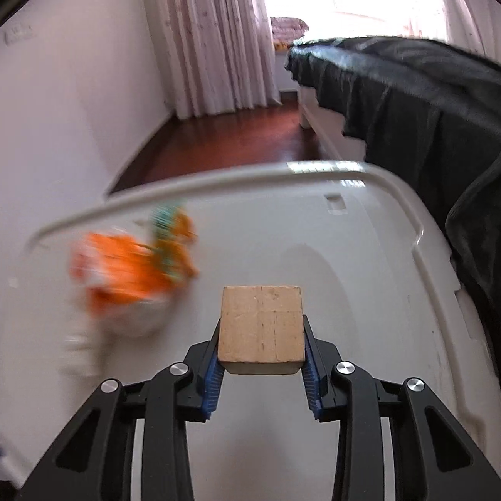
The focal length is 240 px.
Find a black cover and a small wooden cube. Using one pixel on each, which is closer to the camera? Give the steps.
Black cover: at (439, 115), depth ≈ 16.0 cm
Small wooden cube: at (262, 324), depth ≈ 9.3 cm
Depths: 9.3 < 16.0
Closer to the camera: small wooden cube
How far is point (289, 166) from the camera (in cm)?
27.3
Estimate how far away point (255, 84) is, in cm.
137.5
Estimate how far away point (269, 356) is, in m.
0.085
